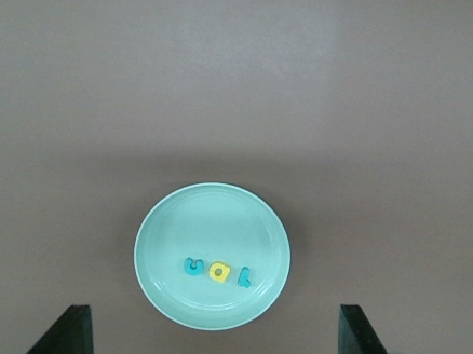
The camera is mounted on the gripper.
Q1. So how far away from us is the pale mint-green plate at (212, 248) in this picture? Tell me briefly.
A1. Along the camera's viewing axis, the pale mint-green plate at (212, 248) is 55.1 cm out.

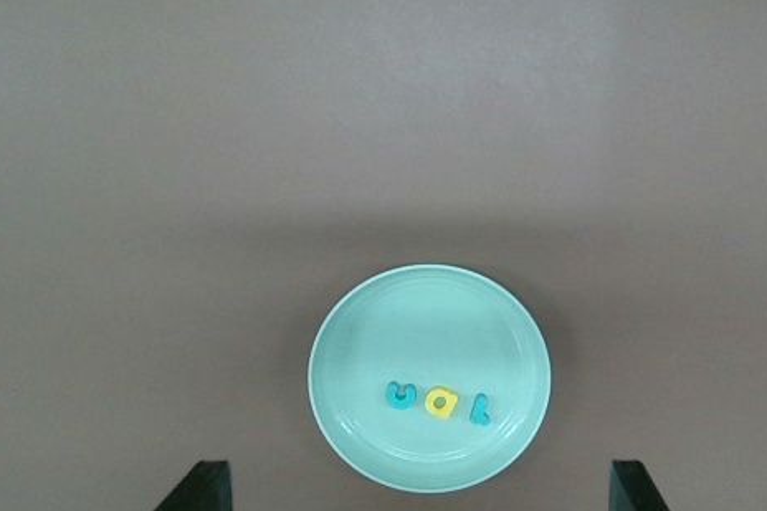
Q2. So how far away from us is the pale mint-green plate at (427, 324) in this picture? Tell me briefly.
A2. Along the camera's viewing axis, the pale mint-green plate at (427, 324) is 53.7 cm out.

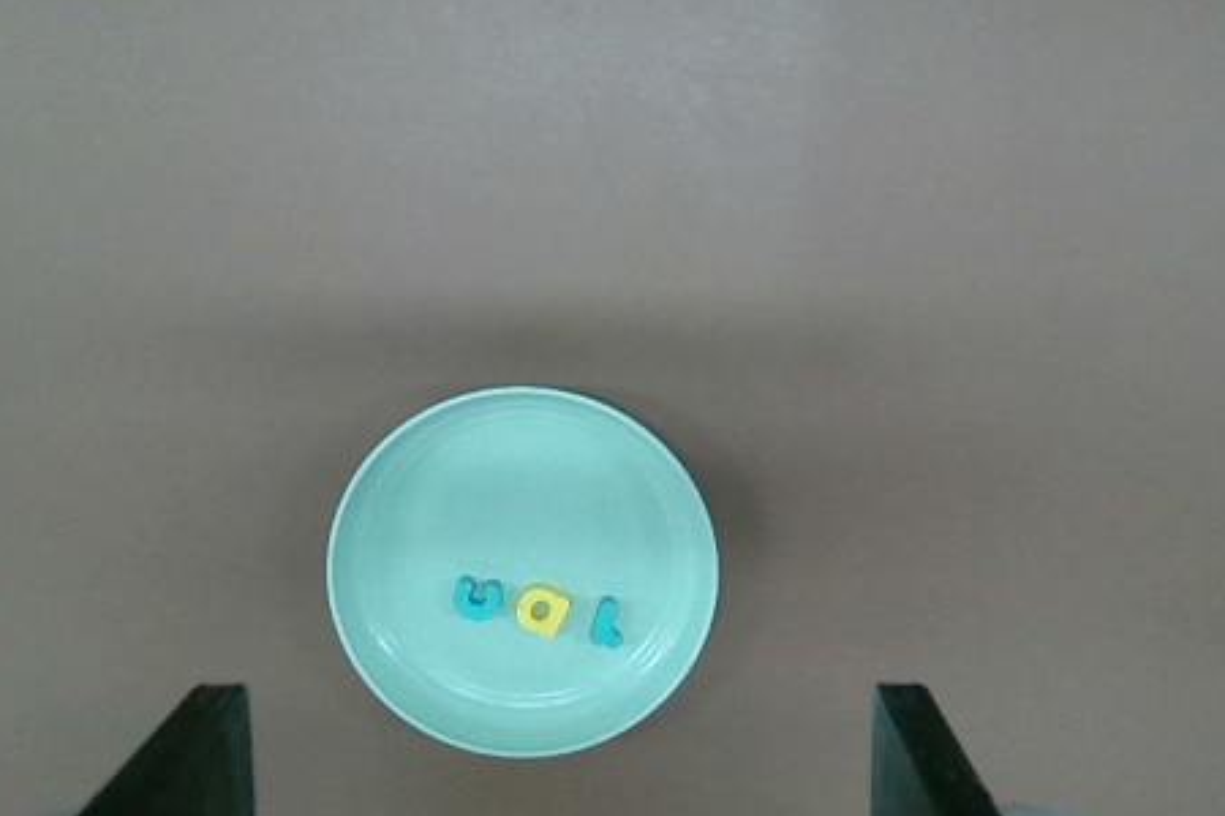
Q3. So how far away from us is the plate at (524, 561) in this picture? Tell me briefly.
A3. Along the camera's viewing axis, the plate at (524, 561) is 55.5 cm out.

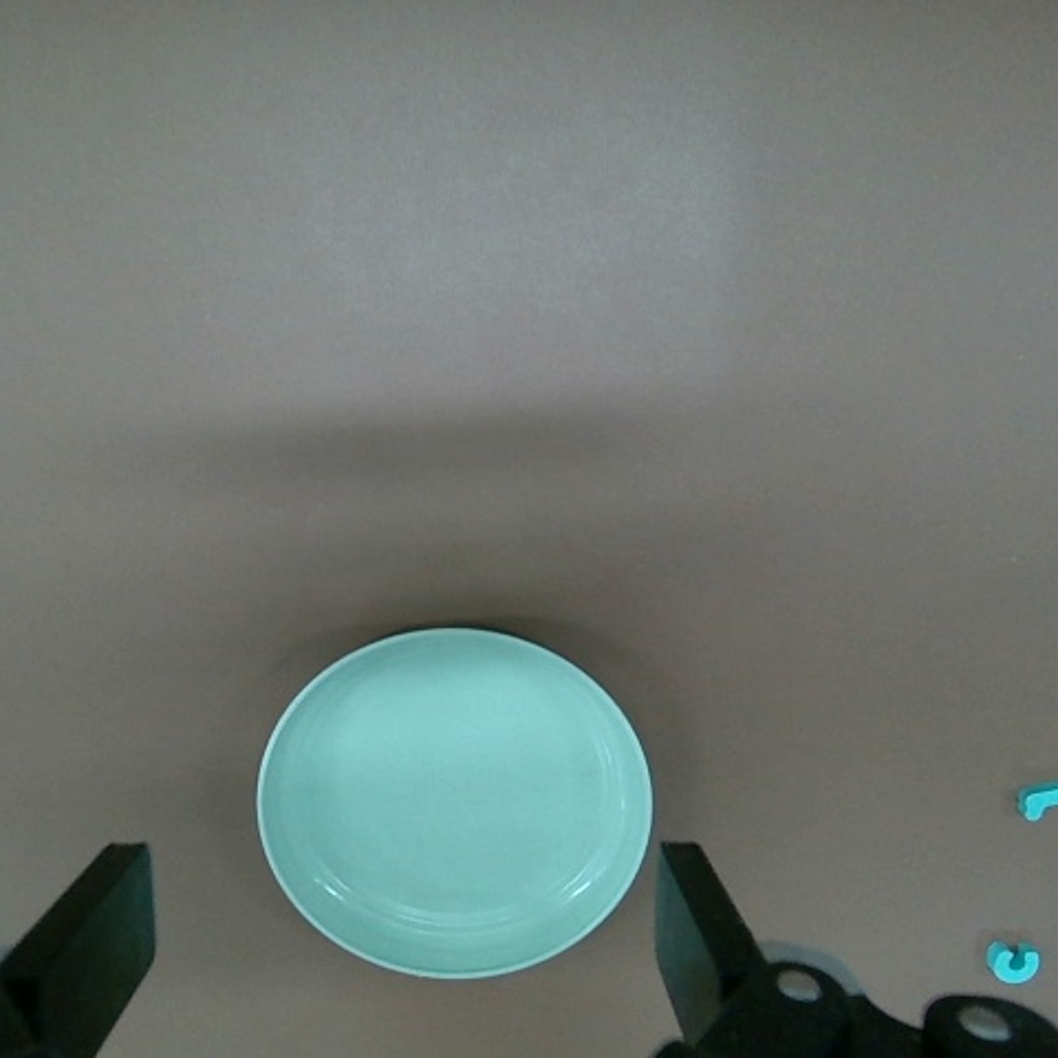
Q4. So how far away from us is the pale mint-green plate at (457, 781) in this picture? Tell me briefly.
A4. Along the camera's viewing axis, the pale mint-green plate at (457, 781) is 44.6 cm out.

